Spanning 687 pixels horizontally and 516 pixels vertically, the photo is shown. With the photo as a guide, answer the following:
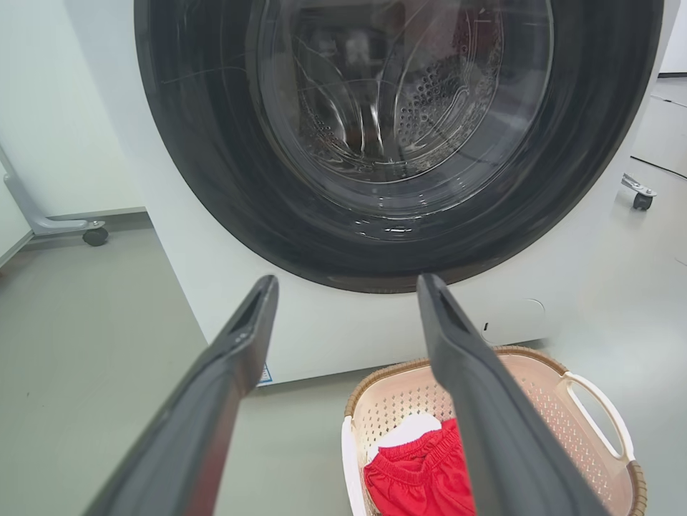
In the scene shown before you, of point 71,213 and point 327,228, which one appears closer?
point 327,228

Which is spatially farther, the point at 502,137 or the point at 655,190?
the point at 655,190

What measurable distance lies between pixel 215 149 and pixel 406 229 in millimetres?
228

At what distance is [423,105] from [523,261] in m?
0.251

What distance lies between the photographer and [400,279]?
437 millimetres

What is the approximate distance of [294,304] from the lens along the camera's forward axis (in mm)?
504

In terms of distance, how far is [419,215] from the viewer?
1.405ft

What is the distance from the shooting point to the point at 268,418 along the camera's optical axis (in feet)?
1.927

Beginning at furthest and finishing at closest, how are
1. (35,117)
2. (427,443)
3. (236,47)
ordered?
1. (35,117)
2. (427,443)
3. (236,47)

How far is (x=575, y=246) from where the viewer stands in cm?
47.6

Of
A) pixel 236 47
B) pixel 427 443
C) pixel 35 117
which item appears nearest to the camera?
pixel 236 47

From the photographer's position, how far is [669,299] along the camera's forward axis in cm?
74.9

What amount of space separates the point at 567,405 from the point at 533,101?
373mm

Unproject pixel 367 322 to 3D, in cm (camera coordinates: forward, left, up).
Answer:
(53.5, -3.7, -10.0)

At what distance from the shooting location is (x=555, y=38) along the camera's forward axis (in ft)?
1.170

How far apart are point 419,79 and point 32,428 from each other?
2.922 ft

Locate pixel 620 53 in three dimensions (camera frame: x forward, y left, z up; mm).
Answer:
(334, -268, 199)

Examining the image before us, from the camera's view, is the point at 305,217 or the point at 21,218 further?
the point at 21,218

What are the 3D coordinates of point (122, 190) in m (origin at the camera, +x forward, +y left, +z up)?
(1.332, 0.837, 0.256)

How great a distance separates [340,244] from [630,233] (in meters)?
0.995

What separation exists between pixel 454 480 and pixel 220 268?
0.392m

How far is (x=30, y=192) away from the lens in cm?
130.8

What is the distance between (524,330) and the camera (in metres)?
0.580
